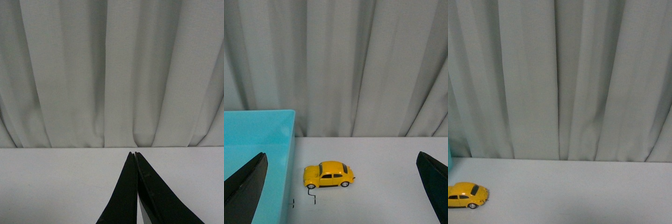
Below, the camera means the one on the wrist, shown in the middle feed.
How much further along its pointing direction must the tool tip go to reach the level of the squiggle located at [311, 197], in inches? around 6.3 in
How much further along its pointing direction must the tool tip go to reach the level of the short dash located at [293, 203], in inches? around 5.8 in
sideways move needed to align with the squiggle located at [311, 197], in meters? 0.030 m to the left
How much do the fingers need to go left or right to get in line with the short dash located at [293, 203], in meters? 0.064 m to the left
